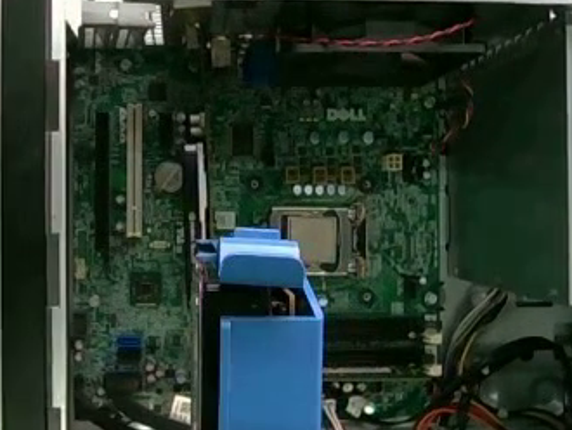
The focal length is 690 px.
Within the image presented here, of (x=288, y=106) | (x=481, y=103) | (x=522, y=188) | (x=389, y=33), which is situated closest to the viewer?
(x=389, y=33)

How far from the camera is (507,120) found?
15.56 inches

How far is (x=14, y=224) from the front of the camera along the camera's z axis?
28.1 centimetres

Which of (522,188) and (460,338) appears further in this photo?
(460,338)

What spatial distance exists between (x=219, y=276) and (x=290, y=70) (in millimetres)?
251

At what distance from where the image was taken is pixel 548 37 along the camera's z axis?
0.35 metres

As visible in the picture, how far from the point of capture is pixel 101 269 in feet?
1.43

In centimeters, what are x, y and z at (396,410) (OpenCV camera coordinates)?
(7.2, 13.0, 46.9)

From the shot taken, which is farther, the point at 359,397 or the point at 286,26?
the point at 359,397

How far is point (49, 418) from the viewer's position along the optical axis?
0.944 ft

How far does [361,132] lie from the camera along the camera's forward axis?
464 mm

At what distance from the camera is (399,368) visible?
0.46 metres

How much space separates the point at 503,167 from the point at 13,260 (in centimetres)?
27.0

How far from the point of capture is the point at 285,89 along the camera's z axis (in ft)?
1.50

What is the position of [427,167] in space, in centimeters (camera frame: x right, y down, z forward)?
(9.3, -3.2, 47.0)

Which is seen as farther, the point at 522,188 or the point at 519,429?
the point at 519,429

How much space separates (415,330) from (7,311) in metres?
0.27

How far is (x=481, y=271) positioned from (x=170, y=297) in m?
0.20

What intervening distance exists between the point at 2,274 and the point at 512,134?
27.5 cm

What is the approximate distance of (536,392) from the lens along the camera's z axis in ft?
1.62

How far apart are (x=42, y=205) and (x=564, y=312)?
0.37 meters

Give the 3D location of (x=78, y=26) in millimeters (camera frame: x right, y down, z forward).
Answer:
(-109, -99, 350)

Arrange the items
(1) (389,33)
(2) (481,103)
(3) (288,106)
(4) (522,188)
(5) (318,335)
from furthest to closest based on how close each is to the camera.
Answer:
1. (3) (288,106)
2. (2) (481,103)
3. (4) (522,188)
4. (1) (389,33)
5. (5) (318,335)
